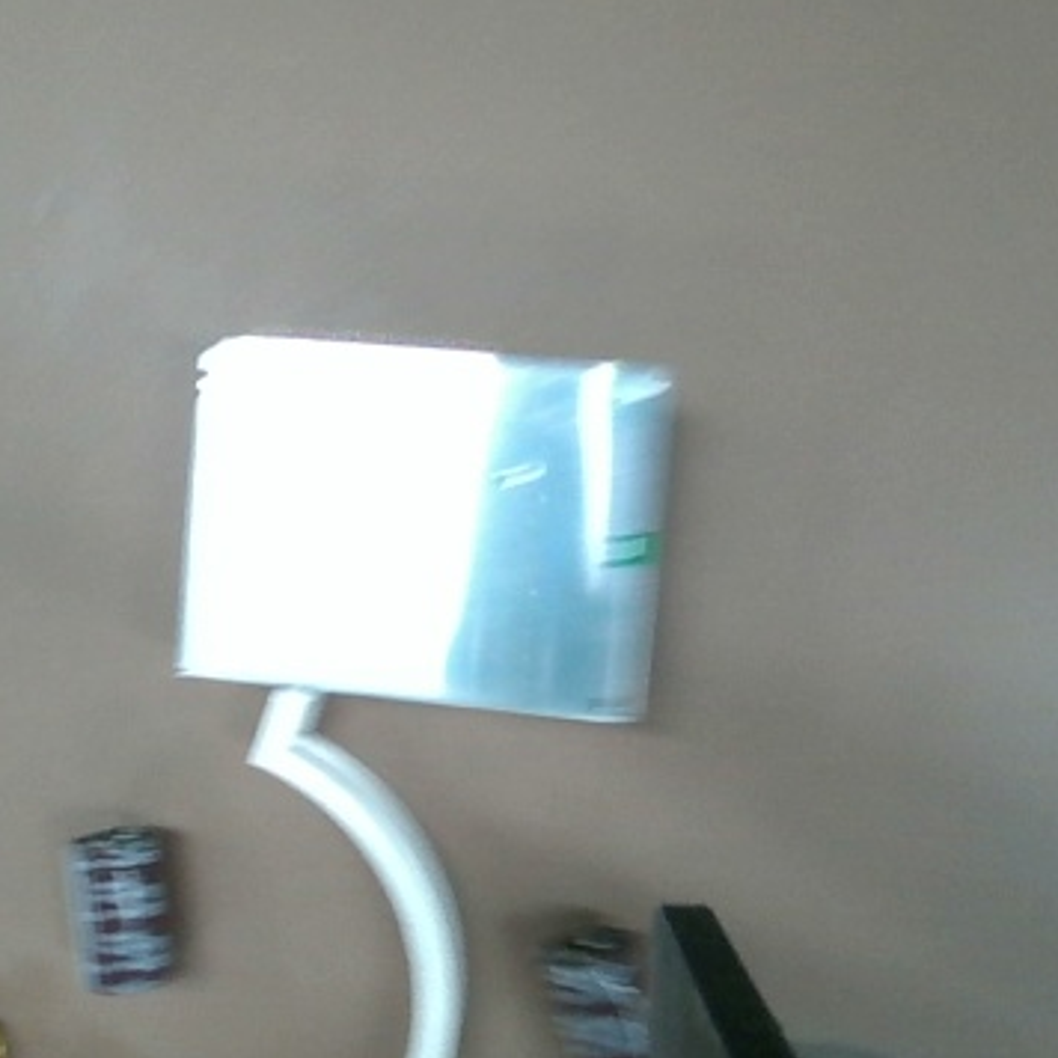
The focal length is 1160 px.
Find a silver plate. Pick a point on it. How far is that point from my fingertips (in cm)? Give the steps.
Where the fingertips would meet: pixel (311, 965), depth ≈ 16.4 cm
Silver plate: pixel (423, 524), depth ≈ 33.2 cm
Forward = object depth - fingertip depth = 33.2 - 16.4 = 16.8 cm
Right of the fingertips ≈ 2.2 cm
Down from the fingertips ≈ -6.4 cm
Total distance = √(forward² + right² + down²) = √(16.8² + 2.2² + (-6.4)²) = 18.1 cm
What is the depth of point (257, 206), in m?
0.375
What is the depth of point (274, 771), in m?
0.350
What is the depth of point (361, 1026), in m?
0.372
